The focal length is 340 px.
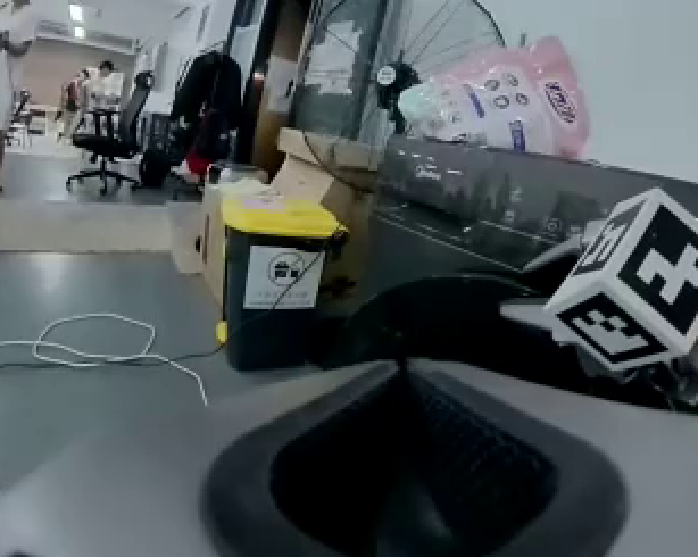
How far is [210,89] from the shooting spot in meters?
2.825

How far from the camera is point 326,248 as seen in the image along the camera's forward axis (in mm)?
1110

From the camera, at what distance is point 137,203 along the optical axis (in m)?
2.755

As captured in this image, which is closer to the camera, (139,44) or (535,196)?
(535,196)

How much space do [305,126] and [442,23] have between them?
1.297 metres

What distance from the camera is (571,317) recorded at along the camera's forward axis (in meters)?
0.182

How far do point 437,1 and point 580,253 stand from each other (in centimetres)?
200.2

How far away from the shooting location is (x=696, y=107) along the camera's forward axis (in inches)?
23.51

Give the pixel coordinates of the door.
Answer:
[433, 312]

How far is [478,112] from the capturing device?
0.398 meters

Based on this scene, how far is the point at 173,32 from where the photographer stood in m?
4.277

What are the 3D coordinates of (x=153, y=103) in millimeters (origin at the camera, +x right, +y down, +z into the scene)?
(-2463, -1998, 3614)

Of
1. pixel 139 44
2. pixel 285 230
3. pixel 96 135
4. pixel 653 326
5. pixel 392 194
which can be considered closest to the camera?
pixel 653 326

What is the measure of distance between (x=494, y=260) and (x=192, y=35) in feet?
16.954

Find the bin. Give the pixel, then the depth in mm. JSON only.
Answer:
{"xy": [271, 280], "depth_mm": 1091}

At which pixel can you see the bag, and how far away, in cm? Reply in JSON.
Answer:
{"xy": [505, 101], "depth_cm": 39.2}

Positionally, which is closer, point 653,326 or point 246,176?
point 653,326

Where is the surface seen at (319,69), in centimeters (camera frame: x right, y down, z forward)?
(-26.4, -156.1, 229.0)

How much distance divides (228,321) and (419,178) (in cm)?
92.0

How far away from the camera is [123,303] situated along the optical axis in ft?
4.645
